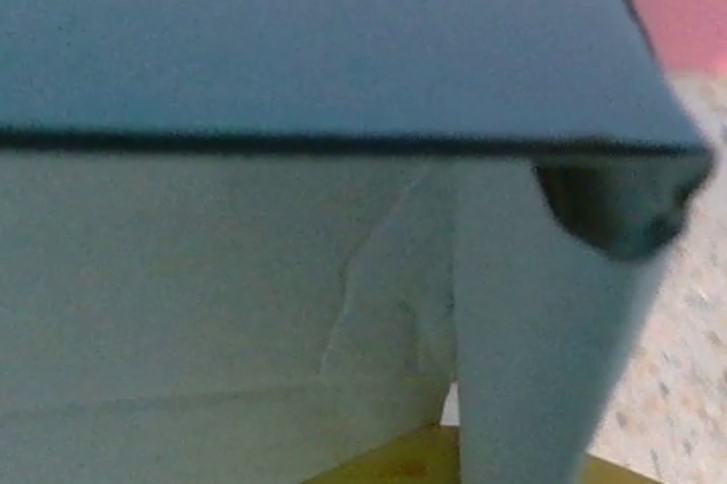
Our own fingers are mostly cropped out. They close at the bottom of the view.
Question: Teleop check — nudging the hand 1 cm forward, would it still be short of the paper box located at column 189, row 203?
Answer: Yes

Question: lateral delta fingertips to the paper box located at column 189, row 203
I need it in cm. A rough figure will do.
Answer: 4 cm left, roughly.

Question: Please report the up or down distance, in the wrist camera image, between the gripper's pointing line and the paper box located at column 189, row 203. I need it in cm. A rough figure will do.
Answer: 2 cm up in the tool frame.

